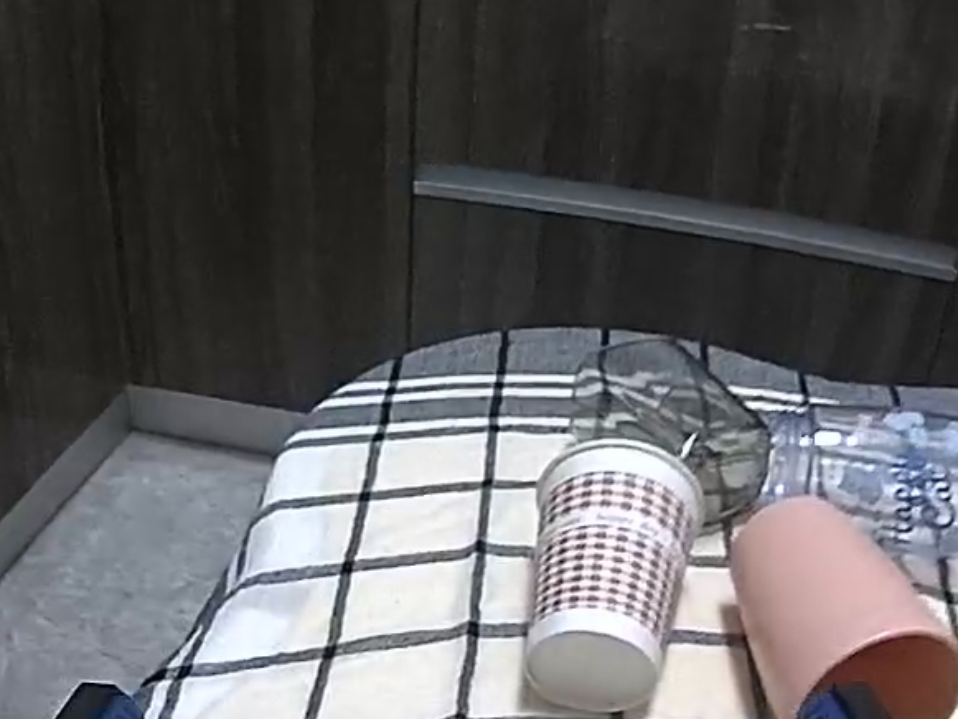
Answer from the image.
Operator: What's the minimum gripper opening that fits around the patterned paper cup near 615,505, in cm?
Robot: 5.6 centimeters.
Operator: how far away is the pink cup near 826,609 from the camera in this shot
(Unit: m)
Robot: 0.346 meters.
